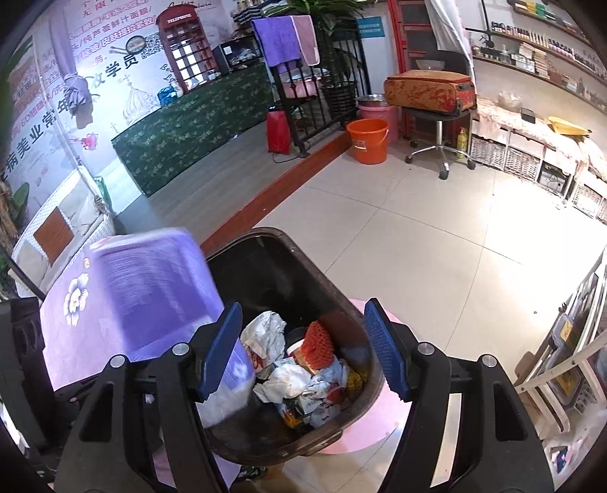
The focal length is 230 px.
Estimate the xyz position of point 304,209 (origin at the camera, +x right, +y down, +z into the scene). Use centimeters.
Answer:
(-0.7, -21.4, 134.5)

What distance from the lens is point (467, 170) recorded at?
1.222m

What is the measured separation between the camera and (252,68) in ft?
6.878

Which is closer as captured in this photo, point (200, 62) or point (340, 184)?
point (340, 184)

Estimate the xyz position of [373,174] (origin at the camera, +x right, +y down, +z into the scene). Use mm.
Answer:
(439, -460, 1413)

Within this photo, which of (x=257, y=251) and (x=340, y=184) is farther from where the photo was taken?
(x=340, y=184)

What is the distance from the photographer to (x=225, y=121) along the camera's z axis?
2.188m

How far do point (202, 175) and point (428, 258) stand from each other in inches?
72.07

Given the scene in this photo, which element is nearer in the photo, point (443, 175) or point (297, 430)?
point (297, 430)

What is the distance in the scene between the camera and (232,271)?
1.202 feet

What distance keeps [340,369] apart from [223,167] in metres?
1.845

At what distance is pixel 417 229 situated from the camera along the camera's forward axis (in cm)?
102.6

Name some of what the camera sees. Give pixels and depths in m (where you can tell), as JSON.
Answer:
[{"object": "suitcase", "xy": [433, 94], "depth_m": 0.902}, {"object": "orange net", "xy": [318, 341]}, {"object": "bin", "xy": [334, 303], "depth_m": 0.237}, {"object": "orange bucket", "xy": [368, 140], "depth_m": 1.361}]

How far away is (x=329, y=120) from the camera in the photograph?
1.693 meters

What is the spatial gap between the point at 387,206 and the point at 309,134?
2.490 ft

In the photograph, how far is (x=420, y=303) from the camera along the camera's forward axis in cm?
78.5

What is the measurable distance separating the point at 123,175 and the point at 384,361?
2.913m

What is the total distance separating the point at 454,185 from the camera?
1159 millimetres
